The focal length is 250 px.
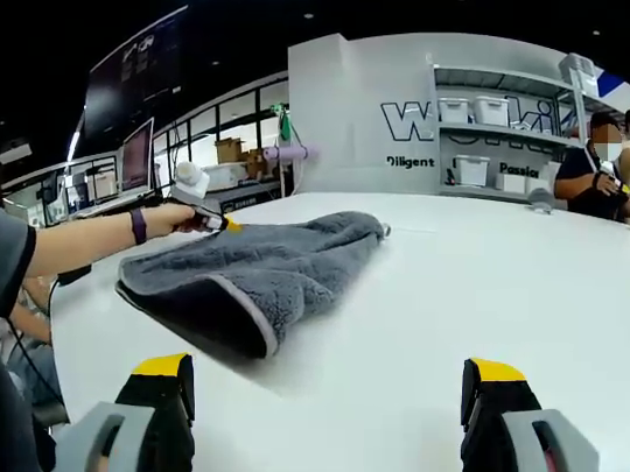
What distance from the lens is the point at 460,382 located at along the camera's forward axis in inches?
4.45

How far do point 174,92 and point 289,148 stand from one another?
2080 mm

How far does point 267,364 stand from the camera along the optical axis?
0.154 metres

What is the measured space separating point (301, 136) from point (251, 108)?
1596 mm

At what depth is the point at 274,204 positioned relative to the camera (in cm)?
90.6

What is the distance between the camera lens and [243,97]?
3.859 metres

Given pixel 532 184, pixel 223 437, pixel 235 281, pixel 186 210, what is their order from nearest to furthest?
pixel 223 437 → pixel 235 281 → pixel 186 210 → pixel 532 184

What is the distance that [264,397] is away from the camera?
4.89 inches

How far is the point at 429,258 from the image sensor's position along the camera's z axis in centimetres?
31.2

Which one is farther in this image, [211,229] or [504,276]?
[211,229]

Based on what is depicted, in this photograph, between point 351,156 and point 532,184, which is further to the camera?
point 351,156

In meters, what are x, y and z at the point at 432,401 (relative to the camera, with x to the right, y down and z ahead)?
(0.067, 0.096, 0.106)

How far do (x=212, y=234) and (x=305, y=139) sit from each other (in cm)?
286.9

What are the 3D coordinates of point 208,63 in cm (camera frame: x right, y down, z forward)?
(-164.9, -260.7, 275.8)

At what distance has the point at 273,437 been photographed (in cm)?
9.6

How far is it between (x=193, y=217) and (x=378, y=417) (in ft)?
1.547

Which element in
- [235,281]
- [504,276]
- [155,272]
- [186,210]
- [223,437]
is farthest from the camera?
[186,210]

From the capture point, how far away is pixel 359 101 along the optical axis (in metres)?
2.738

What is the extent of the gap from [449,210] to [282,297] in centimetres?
62.8

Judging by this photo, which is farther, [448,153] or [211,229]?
[448,153]

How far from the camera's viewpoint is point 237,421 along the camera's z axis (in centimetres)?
10.6

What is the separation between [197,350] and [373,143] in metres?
3.060

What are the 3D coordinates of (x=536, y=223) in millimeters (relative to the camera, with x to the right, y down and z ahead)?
(575, -40, 445)
